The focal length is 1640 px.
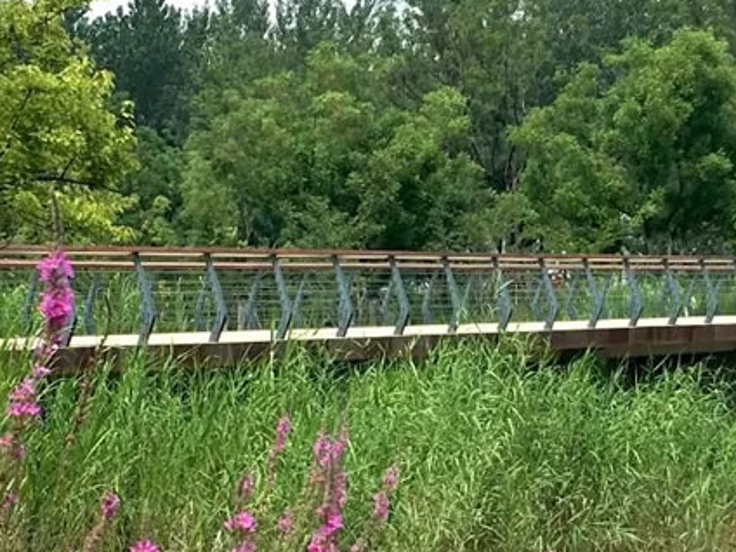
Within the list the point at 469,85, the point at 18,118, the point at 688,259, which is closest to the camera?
the point at 18,118

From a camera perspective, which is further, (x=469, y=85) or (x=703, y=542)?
(x=469, y=85)

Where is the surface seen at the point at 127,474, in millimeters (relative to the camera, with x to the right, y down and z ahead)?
(-1391, 1153, 9588)

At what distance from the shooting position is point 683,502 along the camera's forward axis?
13728mm

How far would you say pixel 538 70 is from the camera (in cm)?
4385

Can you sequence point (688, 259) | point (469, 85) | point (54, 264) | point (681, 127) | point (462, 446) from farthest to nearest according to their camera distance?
point (469, 85) > point (681, 127) > point (688, 259) > point (462, 446) > point (54, 264)

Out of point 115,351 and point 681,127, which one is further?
point 681,127

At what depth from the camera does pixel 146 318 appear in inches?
538

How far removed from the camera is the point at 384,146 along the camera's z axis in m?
33.9

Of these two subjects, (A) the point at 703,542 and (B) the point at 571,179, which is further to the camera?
(B) the point at 571,179

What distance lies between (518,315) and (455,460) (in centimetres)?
697

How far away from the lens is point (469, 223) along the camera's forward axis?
113ft

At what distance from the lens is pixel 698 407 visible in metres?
15.6

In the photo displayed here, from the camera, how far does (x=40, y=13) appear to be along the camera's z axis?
745 inches

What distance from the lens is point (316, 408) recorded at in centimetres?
1170

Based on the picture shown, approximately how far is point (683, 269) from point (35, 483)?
599 inches

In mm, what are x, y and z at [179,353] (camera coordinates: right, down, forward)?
(-1500, 621, 13261)

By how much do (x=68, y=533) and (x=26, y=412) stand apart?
17.7ft

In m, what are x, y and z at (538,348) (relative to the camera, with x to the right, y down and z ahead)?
(1.62, 0.68, 15.55)

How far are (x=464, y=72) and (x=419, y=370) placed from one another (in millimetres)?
27384

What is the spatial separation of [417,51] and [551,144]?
994cm

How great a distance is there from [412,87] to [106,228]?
21.9 meters

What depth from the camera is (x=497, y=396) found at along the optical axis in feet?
43.1
